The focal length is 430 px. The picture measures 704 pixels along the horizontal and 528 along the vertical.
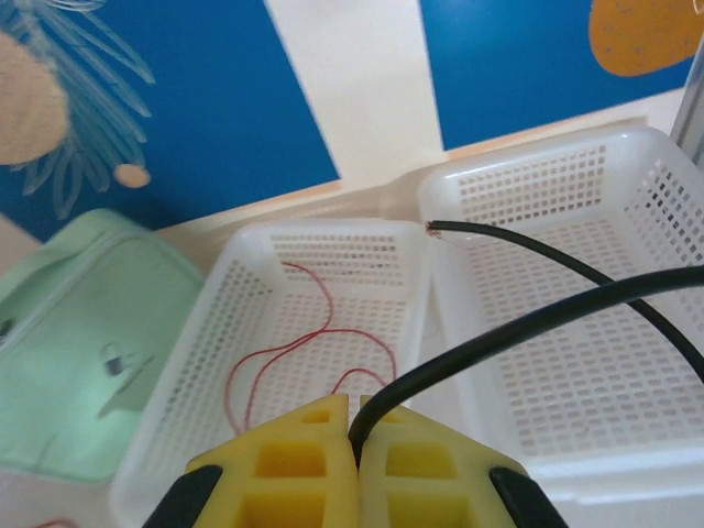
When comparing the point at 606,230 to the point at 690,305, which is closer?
the point at 690,305

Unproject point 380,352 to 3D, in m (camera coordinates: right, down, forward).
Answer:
(0.035, 0.103, 0.505)

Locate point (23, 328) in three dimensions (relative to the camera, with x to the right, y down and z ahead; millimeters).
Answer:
(-288, 57, 378)

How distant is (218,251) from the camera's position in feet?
1.996

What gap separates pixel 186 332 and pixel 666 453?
47.8cm

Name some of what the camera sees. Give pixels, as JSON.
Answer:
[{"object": "black cable", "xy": [528, 319]}]

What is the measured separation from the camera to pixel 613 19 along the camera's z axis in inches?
15.29

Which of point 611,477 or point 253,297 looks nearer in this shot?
point 611,477

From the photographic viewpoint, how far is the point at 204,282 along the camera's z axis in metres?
0.523

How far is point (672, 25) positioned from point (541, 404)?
1.228ft

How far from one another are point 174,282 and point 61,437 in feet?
0.627

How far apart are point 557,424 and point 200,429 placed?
371 mm

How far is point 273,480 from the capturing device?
0.198 feet

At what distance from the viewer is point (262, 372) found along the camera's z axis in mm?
535

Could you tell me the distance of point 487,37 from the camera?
15.58 inches

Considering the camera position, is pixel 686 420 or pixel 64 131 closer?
pixel 686 420

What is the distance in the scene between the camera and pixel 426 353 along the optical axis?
40.8 cm

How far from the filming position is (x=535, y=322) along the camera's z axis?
70 mm
